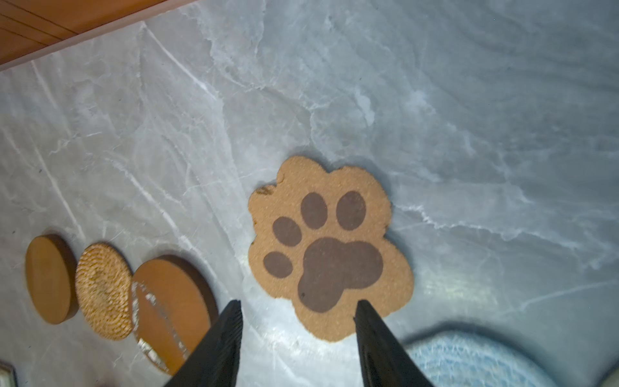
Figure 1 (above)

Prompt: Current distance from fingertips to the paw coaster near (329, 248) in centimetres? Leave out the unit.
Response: 6.4

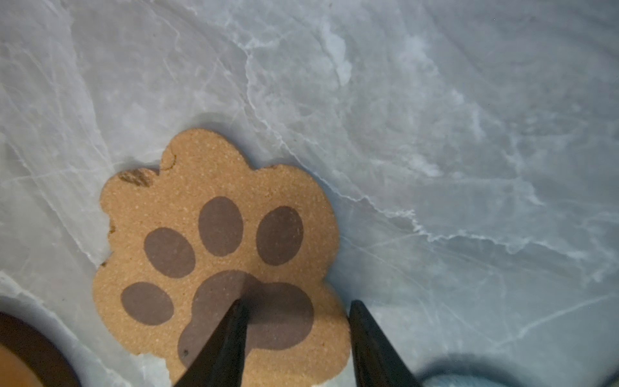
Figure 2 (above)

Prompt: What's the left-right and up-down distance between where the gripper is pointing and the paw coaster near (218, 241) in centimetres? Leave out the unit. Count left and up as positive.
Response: [+3.5, +2.5]

